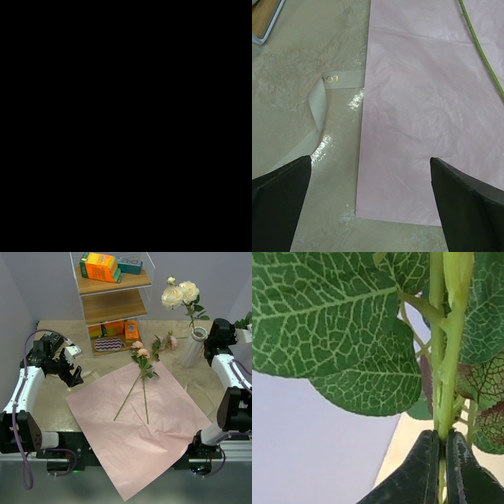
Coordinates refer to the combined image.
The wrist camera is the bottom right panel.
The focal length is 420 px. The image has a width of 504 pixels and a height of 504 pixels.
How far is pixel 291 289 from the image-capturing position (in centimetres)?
9.3

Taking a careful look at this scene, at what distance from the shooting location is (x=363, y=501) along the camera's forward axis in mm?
87

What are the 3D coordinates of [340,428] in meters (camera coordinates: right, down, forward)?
(-0.043, 0.060, 0.509)

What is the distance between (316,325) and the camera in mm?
96

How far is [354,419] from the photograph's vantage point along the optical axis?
1.702ft

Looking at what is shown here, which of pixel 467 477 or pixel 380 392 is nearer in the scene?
pixel 467 477

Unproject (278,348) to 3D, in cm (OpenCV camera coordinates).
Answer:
(-2.1, -0.6, 9.3)

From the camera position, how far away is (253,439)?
1.493ft

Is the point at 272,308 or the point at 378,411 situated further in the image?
the point at 378,411

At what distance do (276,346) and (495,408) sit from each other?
0.068m

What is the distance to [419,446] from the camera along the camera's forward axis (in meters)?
0.125

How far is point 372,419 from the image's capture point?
0.532 metres

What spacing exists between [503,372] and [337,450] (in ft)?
1.350

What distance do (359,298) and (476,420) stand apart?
54 mm

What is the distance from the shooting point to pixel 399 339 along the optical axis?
4.71 inches

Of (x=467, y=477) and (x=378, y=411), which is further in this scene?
(x=378, y=411)

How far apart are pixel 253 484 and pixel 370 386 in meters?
0.381

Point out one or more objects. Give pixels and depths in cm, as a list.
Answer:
- leafy rose stem (450,343): 10.8 cm
